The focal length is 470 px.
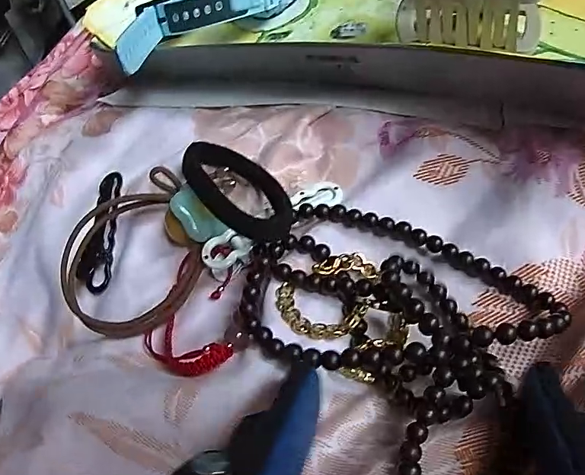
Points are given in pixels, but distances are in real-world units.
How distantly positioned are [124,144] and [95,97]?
0.12 meters

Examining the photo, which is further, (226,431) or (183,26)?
(183,26)

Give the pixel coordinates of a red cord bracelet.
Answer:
(187, 361)

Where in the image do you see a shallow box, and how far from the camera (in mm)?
(435, 75), 164 mm

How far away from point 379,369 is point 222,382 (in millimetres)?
45

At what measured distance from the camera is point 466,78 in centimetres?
15.8

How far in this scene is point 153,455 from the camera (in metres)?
0.12

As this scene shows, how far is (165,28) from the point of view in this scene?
0.23 meters

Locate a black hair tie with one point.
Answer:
(237,192)

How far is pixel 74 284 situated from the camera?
0.619ft

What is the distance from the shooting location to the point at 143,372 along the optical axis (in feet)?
0.47

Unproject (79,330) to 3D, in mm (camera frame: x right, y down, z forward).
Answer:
(-91, 36, 179)

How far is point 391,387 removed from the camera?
0.13 metres

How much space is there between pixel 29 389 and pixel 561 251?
0.20 meters

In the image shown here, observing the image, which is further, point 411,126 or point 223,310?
point 411,126

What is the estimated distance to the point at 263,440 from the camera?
0.09 meters

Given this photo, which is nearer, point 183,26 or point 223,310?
point 223,310

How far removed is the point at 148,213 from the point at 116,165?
0.166 ft

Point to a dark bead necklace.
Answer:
(435,341)

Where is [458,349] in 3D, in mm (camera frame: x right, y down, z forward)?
(44, 31, 119)

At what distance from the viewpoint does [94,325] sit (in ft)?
0.56

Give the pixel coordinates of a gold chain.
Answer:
(318, 329)
